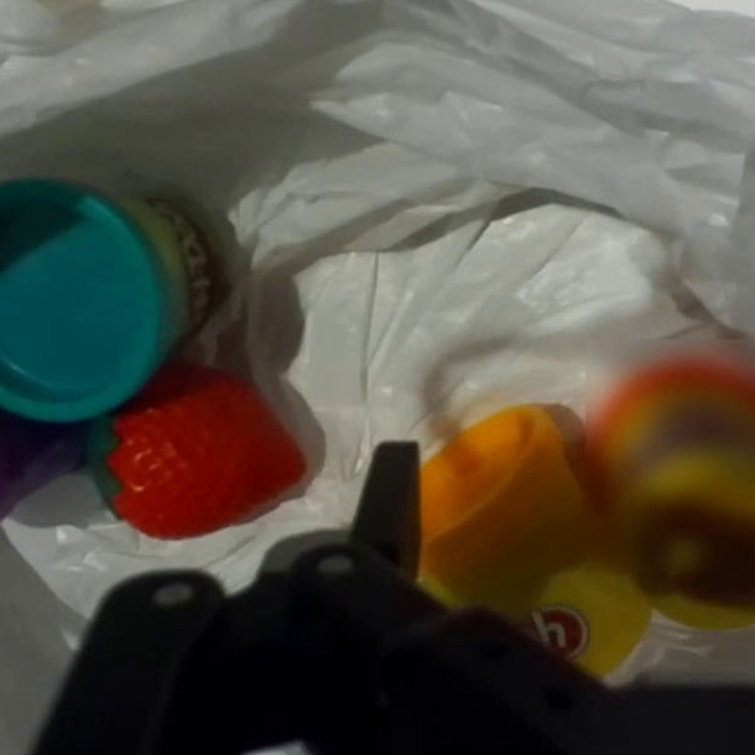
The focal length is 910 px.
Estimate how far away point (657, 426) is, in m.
0.202
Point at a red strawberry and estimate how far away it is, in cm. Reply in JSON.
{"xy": [213, 461], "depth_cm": 21.3}
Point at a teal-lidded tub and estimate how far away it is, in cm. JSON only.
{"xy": [47, 307], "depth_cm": 19.1}
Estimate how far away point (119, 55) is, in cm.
15.5
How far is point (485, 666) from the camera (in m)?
0.089
